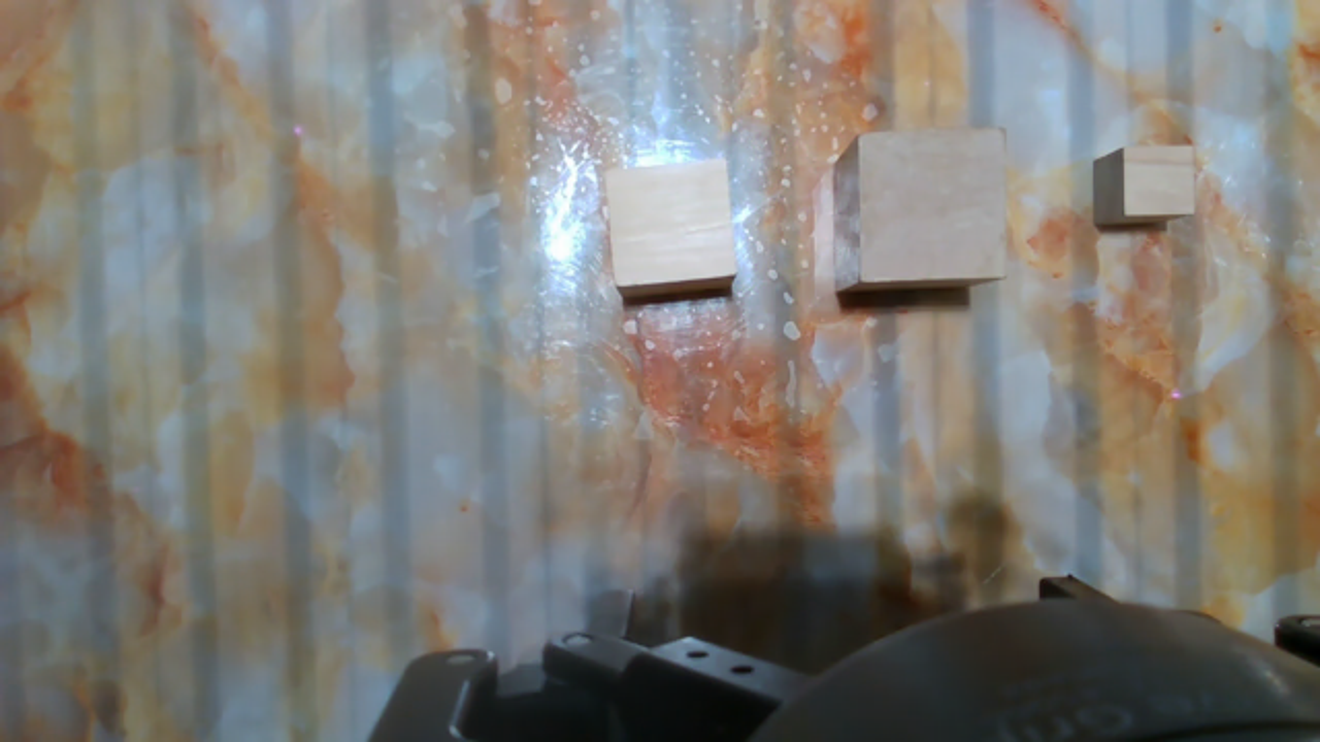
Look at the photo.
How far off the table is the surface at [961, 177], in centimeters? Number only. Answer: 6.1
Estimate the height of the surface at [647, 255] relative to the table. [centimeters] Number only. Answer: 4.9
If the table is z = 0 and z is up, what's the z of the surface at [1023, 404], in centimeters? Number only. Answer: 0.0
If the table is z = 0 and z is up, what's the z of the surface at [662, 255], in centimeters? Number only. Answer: 4.9
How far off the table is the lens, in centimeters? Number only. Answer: 42.7
